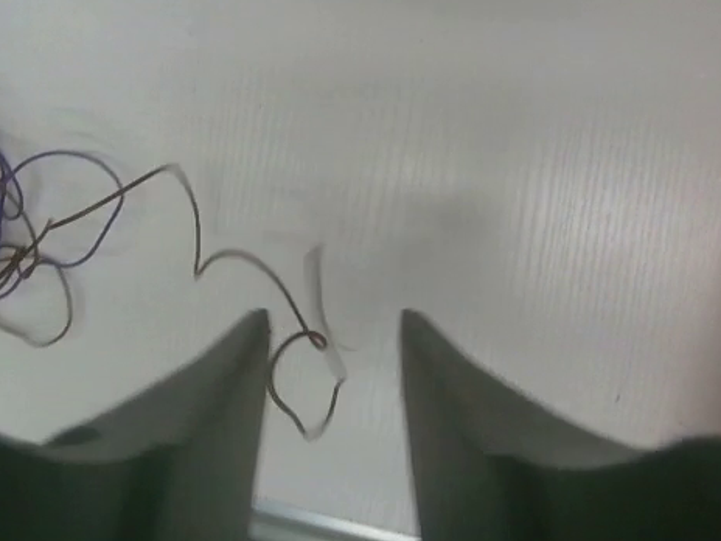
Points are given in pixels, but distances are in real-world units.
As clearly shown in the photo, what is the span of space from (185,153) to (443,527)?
0.814 ft

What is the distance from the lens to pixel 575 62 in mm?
258

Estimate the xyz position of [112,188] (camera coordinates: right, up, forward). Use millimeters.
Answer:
(-127, 42, 304)

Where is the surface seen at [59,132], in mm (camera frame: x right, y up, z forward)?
(-156, 72, 306)

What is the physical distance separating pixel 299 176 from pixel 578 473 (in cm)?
25.4

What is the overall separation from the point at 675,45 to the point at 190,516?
26.4cm

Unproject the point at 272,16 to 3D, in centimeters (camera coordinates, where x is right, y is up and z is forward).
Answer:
(-4.1, 11.9, 27.8)

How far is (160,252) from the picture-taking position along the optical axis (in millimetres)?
304

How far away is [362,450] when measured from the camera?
11.74 inches

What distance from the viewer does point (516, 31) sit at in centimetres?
26.1

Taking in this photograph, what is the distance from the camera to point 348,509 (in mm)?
303

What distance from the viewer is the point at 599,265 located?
10.49 inches

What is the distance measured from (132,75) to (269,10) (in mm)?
77

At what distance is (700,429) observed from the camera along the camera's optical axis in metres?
0.27

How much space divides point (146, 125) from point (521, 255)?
0.628 feet

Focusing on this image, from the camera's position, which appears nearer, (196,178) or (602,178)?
(602,178)

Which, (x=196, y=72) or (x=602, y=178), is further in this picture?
(x=196, y=72)

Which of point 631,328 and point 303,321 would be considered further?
point 303,321

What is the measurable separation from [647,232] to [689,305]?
0.04 meters

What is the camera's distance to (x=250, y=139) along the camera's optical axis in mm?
288

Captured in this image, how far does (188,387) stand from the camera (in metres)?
0.09
